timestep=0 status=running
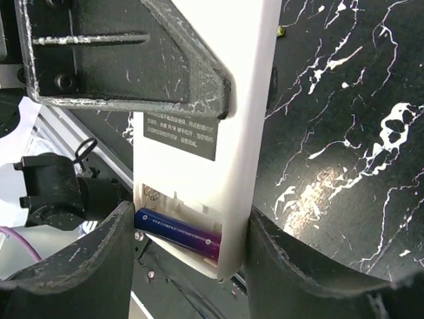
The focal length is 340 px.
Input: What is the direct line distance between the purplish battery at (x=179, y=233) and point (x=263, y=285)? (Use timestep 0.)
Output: 4.2 centimeters
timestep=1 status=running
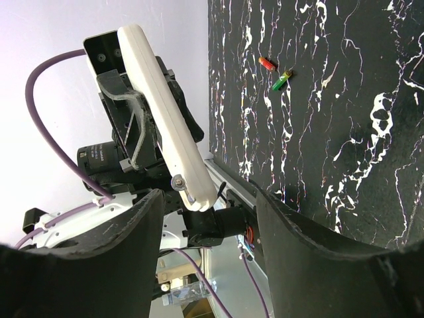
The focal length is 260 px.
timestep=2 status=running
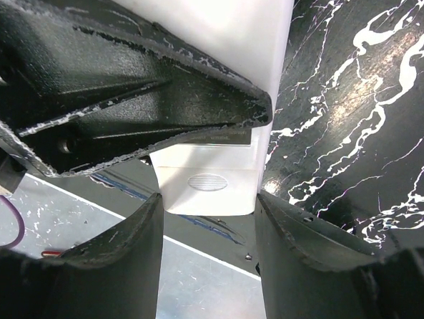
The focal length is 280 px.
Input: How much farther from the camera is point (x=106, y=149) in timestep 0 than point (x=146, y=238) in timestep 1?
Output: 44.6 centimeters
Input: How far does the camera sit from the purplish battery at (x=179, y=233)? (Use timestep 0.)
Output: 13.0 centimeters
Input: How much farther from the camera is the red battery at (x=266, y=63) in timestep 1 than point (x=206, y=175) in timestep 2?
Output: 29.2 centimeters
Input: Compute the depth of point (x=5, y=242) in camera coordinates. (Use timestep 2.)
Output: 54.5 centimeters
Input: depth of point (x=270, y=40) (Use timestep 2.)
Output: 8.0 centimeters
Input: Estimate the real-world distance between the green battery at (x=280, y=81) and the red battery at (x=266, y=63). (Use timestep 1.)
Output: 5.3 centimeters
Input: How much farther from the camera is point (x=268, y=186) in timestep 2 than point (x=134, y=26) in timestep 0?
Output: 21.0 centimeters
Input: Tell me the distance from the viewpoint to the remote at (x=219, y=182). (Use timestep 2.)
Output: 13.9 centimeters
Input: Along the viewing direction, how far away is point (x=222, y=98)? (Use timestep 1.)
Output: 64.9 centimeters
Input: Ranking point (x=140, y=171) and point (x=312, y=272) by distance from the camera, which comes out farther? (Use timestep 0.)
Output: point (x=140, y=171)
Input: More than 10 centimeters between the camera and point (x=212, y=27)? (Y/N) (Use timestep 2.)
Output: N
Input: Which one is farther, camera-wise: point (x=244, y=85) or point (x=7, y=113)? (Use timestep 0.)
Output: point (x=7, y=113)
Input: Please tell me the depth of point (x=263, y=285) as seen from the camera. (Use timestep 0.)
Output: 9.9 centimeters
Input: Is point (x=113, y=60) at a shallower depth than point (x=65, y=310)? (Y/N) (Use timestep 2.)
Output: N
